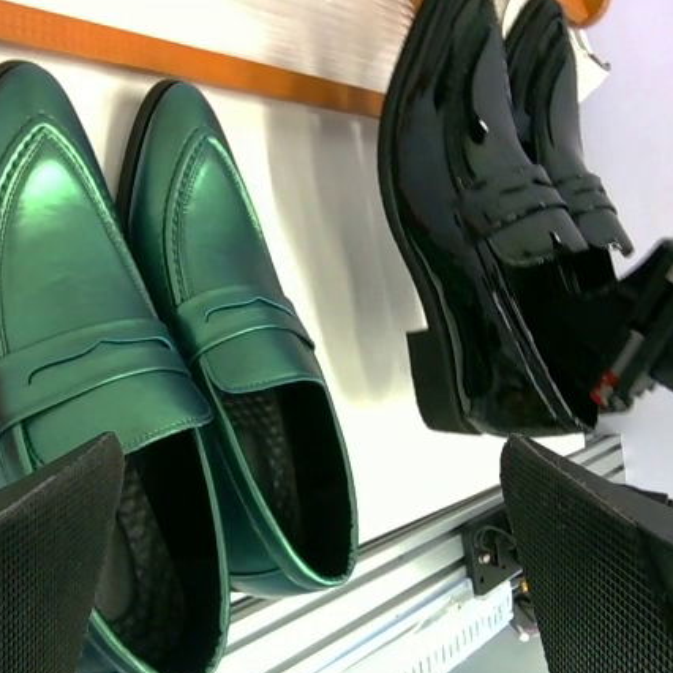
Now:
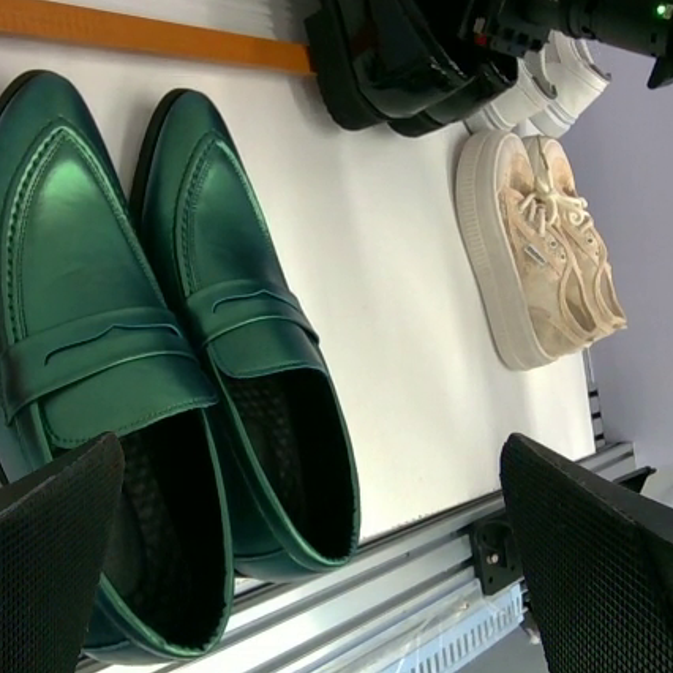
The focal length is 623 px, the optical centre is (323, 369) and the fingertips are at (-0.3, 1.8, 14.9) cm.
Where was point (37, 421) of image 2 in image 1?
[20, 444]
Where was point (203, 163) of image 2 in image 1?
[193, 161]
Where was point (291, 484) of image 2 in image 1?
[285, 495]
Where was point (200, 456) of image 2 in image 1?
[194, 476]
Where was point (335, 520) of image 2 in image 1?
[332, 536]
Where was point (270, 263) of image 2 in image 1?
[265, 268]
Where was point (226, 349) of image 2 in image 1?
[220, 362]
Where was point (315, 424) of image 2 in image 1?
[310, 435]
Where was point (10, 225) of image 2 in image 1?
out of view
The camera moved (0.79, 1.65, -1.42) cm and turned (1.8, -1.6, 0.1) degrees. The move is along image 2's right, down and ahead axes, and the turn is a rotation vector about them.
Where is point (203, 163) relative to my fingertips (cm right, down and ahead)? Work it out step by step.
In image 1: (193, 161)
Lens distortion: small
Without the rotation = (193, 161) rotated by (-1.8, 1.6, -0.1) degrees = (212, 184)
Parallax in y = 184 − 163 = 21 px
Pixels from centre = 184 − 369 = -185 px
Depth = (focal length × move down − pixels from centre × move ahead) ÷ parallax = (623 × 1.65 − (-185) × (-1.42)) ÷ 21 = (1027.95 − 262.7) ÷ 21 = 765.25 ÷ 21 = 36.4 cm
Right of the camera = (x − centre x) × depth ÷ focal length = (203 − 323) × 36.4 ÷ 623 = -7.0 cm
Down from the camera = (y − centre y) × depth ÷ focal length = (163 − 369) × 36.4 ÷ 623 = -12.0 cm
Offset = (right, down, depth) − fingertips = (-7.0, -12.0, 36.4) − (-0.3, 1.8, 14.9) = (-6.7, -13.8, 21.5) cm
If I closed now, would that point be between the fingertips? no
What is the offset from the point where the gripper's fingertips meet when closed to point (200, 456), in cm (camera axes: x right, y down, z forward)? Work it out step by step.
In image 1: (194, 476)
Lens distortion: small
Without the rotation = (194, 476) rotated by (-1.8, 1.6, -0.1) degrees = (212, 496)
Parallax in y = 496 − 456 = 40 px
Pixels from centre = 496 − 369 = 127 px
Depth = (focal length × move down − pixels from centre × move ahead) ÷ parallax = (623 × 1.65 − 127 × (-1.42)) ÷ 40 = (1027.95 − (-180.34)) ÷ 40 = 1208.29 ÷ 40 = 30.2 cm
Right of the camera = (x − centre x) × depth ÷ focal length = (200 − 323) × 30.2 ÷ 623 = -6.0 cm
Down from the camera = (y − centre y) × depth ÷ focal length = (456 − 369) × 30.2 ÷ 623 = 4.2 cm
Offset = (right, down, depth) − fingertips = (-6.0, 4.2, 30.2) − (-0.3, 1.8, 14.9) = (-5.7, 2.4, 15.3) cm
If I closed now, would that point be between the fingertips? no
